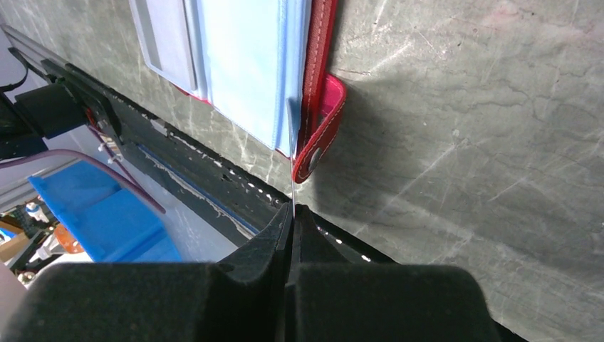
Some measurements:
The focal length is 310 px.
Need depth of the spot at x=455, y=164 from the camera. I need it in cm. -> about 11.9 cm
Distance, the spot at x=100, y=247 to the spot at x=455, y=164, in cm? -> about 55.9 cm
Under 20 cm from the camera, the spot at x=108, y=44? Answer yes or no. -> no
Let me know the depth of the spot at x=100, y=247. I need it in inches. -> about 19.5 in
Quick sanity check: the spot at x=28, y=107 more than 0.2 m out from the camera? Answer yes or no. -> yes
